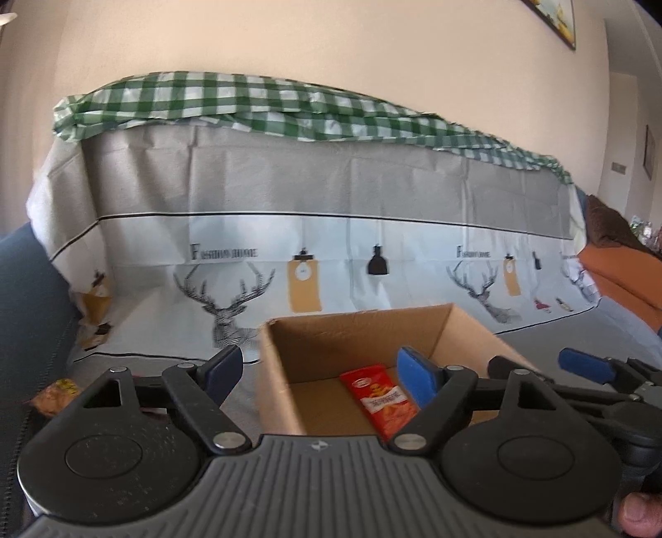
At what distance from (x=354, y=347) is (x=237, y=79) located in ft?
1.797

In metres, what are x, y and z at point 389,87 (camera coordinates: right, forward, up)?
(0.181, 0.709, 0.512)

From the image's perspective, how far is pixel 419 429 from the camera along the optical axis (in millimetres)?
63

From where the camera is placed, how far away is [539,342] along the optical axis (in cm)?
58.7

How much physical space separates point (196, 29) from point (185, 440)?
820 millimetres

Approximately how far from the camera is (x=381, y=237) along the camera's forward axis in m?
0.662

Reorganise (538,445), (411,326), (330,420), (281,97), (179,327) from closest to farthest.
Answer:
(538,445)
(330,420)
(411,326)
(179,327)
(281,97)

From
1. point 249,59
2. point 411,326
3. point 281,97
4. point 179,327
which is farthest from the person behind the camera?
point 249,59

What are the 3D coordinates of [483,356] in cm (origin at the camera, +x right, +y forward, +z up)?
(21.9, 36.7, -10.9)

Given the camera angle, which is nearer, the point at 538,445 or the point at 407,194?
the point at 538,445

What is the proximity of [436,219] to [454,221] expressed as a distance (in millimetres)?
62

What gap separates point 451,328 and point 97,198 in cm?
63.0

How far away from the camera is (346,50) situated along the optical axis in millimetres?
641

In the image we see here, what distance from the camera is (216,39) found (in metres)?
0.536

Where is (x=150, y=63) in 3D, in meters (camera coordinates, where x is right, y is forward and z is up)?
(-0.401, 0.506, 0.498)

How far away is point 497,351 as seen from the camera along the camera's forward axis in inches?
13.67

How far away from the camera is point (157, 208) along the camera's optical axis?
0.478 meters

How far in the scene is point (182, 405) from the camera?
6.8 cm

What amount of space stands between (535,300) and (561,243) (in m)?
0.387

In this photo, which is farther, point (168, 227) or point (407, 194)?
point (407, 194)

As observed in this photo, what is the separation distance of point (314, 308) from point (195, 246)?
0.255m

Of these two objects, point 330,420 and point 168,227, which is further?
point 168,227

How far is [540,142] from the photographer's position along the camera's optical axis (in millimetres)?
972
